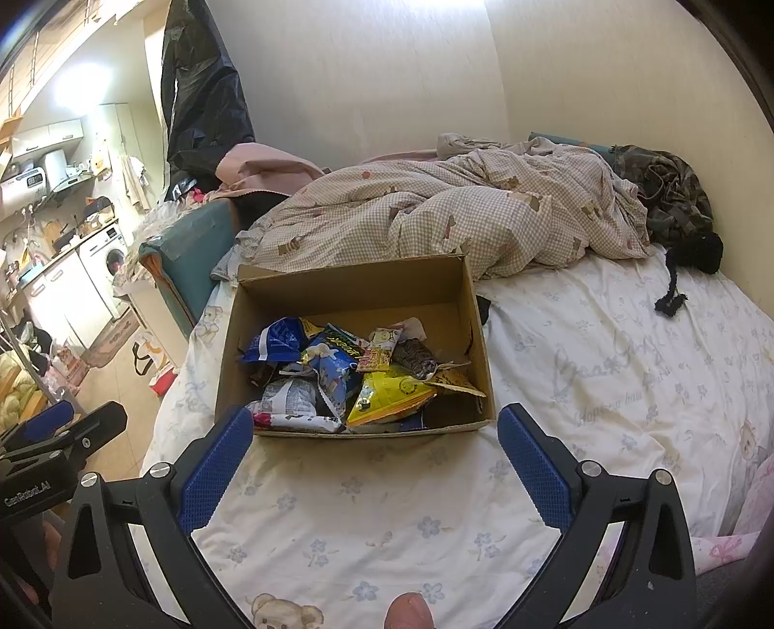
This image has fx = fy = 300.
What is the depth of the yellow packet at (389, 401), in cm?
30.6
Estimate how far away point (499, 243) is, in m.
0.47
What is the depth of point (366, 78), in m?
1.24
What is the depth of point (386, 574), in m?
0.20
